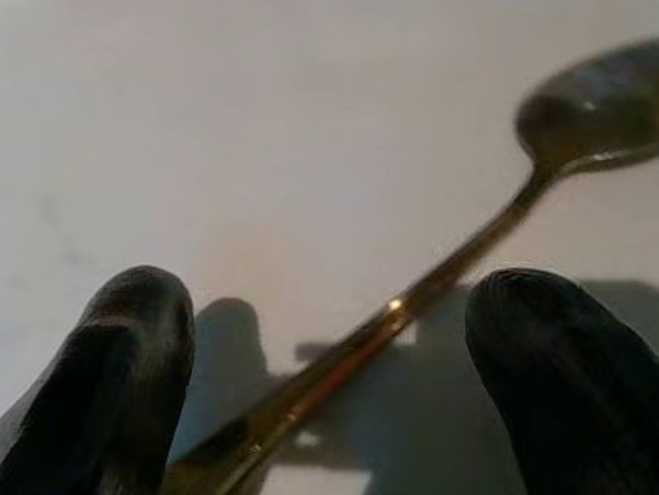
closer to camera: the surface at <102, 89> or the surface at <103, 171>?
Answer:
surface at <103, 171>
Does the photo show a spoon? Yes or no?
Answer:
Yes
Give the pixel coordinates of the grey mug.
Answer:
Grey mug not found
